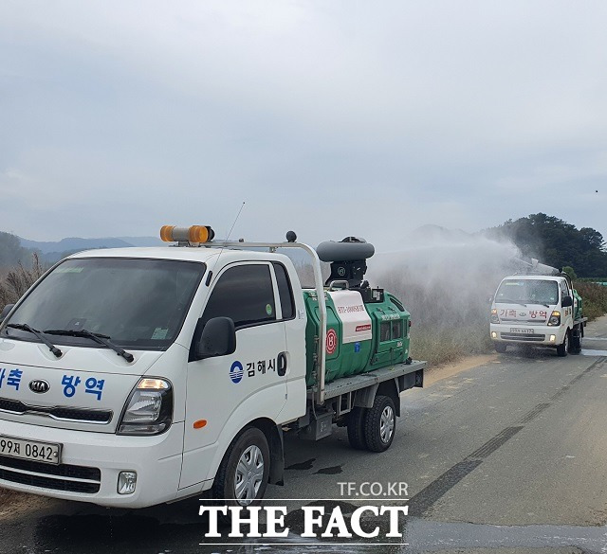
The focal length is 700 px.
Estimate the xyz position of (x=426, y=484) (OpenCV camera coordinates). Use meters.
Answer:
(1.15, 1.94, 6.50)

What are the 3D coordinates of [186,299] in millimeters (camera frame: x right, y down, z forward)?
(-834, 162, 4961)

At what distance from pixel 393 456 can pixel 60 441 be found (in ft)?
13.3

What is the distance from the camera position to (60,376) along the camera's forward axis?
14.8ft

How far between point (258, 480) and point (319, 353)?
1353 millimetres

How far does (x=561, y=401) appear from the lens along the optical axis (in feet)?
35.7

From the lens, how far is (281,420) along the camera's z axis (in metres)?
5.59

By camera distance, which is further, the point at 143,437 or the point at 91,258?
the point at 91,258

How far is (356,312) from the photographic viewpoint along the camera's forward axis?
7.14 m

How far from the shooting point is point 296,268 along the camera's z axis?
6.52 m

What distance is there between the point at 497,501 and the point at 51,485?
3.69 metres

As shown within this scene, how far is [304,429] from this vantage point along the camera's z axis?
644cm

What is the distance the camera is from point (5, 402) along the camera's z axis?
4680mm

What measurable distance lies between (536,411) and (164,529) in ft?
21.5

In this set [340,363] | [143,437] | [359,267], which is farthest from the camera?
[359,267]

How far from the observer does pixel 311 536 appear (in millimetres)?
5180

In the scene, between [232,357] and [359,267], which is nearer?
[232,357]

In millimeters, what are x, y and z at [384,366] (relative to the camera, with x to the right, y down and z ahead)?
(916, 1007, 7875)

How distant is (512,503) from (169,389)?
330 cm

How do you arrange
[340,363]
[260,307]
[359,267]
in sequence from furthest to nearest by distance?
[359,267] → [340,363] → [260,307]

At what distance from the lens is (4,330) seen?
5238 mm

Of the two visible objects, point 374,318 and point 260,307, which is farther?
point 374,318

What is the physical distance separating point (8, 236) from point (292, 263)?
9630 mm
